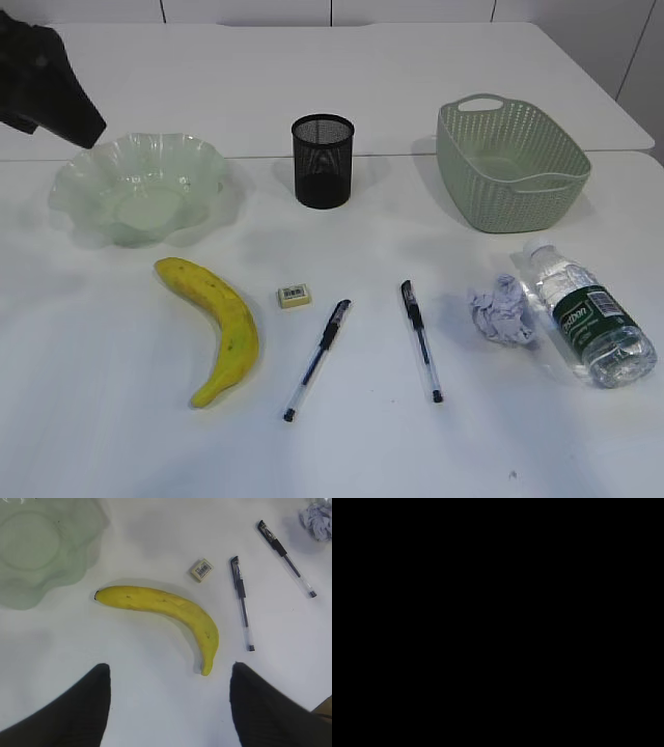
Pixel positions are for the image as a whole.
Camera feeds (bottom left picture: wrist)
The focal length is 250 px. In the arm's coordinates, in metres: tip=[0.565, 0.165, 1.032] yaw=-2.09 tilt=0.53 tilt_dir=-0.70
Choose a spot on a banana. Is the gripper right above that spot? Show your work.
Banana: pixel (166, 609)
Going straight down, the gripper lands at: (150, 662)
Offset right in the image ~ 0.020 m
Offset up in the image ~ 0.072 m
Image right, in the arm's axes = (cos(yaw), sin(yaw)) = (cos(-2.09), sin(-2.09)) = (-0.496, -0.868)
Image up, in the arm's axes = (-sin(yaw), cos(yaw)) = (0.868, -0.496)
Move = offset right * image right + offset up * image up = 0.020 * (-0.496, -0.868) + 0.072 * (0.868, -0.496) = (0.053, -0.053) m
Target = tip + move = (0.565, 0.165) + (0.053, -0.053) = (0.618, 0.112) m
Distance to move = sqrt(0.053**2 + (-0.053)**2) = 0.075 m
Lined up (within 0.02 m)? 0.075 >= 0.02, so no
